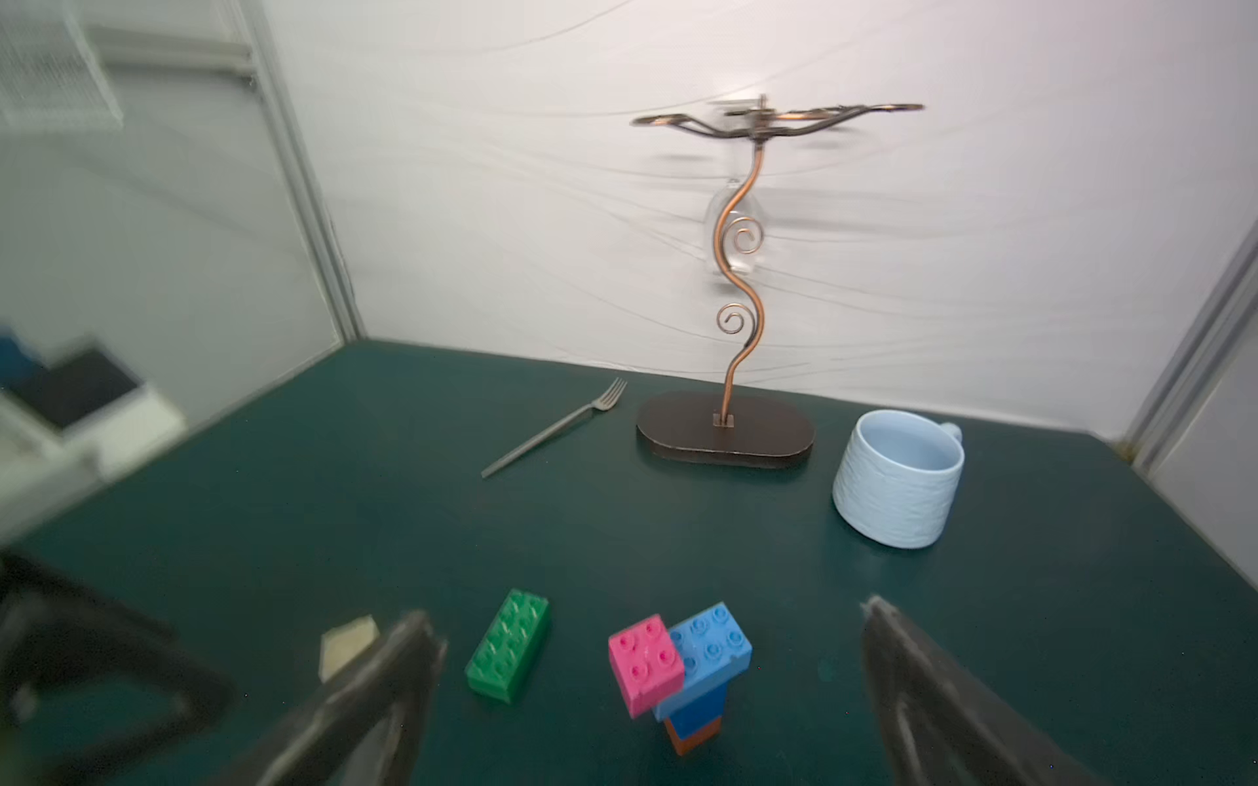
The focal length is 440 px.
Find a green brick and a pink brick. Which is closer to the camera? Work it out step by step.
Green brick: at (508, 648), depth: about 31.7 cm
Pink brick: at (648, 669), depth: about 23.2 cm
Depths: 23.2 < 31.7
Closer to the camera: pink brick
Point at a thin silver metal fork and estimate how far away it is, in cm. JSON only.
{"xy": [605, 402], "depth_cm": 60.8}
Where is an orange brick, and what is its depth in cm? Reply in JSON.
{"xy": [683, 746], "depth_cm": 27.9}
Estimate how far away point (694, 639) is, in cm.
26.4
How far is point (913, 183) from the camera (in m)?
0.49
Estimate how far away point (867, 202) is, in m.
0.51
